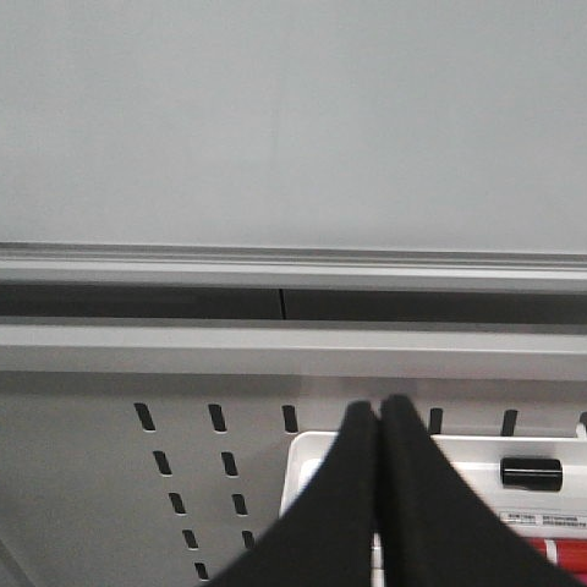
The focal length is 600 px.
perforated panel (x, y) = (110, 442)
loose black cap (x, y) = (533, 472)
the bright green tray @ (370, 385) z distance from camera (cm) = No bright green tray visible
